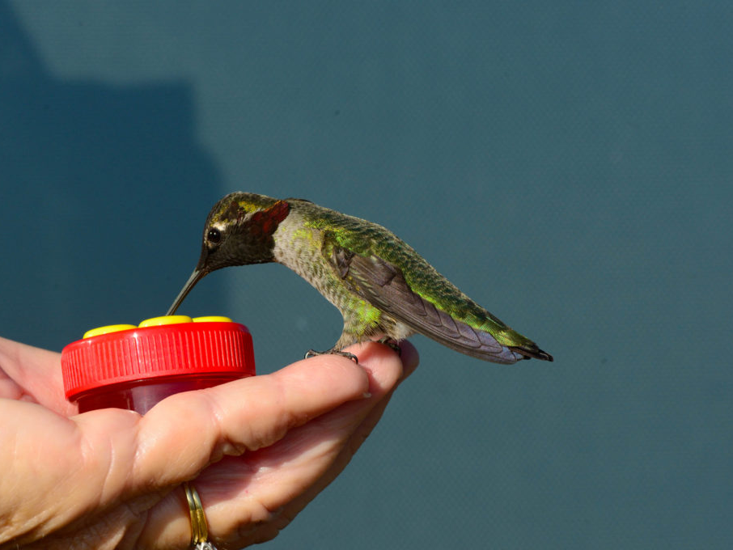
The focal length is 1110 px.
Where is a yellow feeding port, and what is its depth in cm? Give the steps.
Location: (107, 330)
Edge pixels: (84, 334), (134, 324)
Size in the image = √((134 − 84)² + (334 − 324)²) = 51 px
True size ≈ 1.1 cm
Depth = focal length × true size / size in the image = 1110 × 1.1 / 51 = 23.9 cm
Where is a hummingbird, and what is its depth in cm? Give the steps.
Location: (353, 275)
Edge pixels: (207, 215), (552, 357)
Size in the image = √((552 − 207)² + (357 − 215)²) = 373 px
True size ≈ 9.9 cm
Depth = focal length × true size / size in the image = 1110 × 9.9 / 373 = 29.5 cm
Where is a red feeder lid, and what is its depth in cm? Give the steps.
Location: (158, 352)
Edge pixels: (61, 364), (251, 342)
Size in the image = √((251 − 61)² + (364 − 342)²) = 191 px
True size ≈ 4.2 cm
Depth = focal length × true size / size in the image = 1110 × 4.2 / 191 = 24.4 cm
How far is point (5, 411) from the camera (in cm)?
21.3
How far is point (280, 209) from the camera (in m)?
0.312
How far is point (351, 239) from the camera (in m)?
0.296
